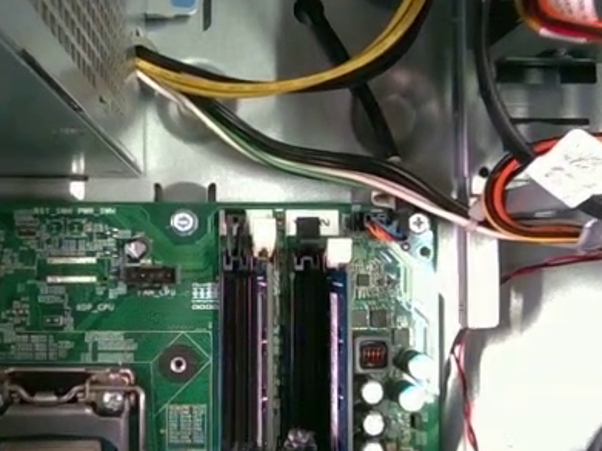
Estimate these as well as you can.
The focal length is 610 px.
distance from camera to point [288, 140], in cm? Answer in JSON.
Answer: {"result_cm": 20.1}
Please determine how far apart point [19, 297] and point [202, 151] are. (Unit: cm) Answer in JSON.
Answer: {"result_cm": 7.3}
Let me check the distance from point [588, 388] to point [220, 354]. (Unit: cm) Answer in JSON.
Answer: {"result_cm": 12.8}
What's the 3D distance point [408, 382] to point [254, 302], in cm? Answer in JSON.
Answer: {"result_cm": 5.3}
